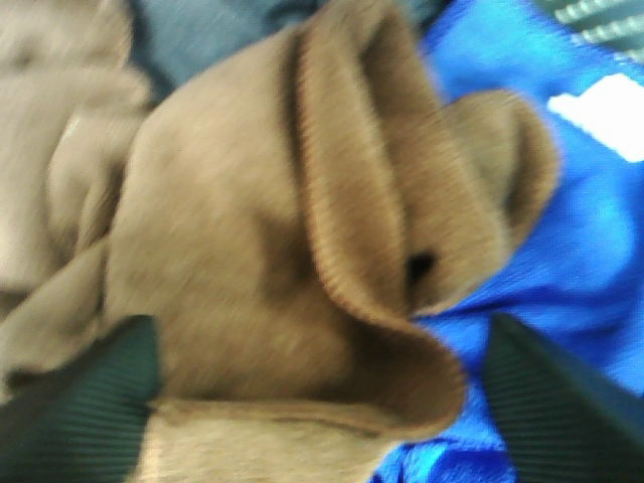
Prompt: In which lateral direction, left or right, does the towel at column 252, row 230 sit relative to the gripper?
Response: left

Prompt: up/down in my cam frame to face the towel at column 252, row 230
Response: up

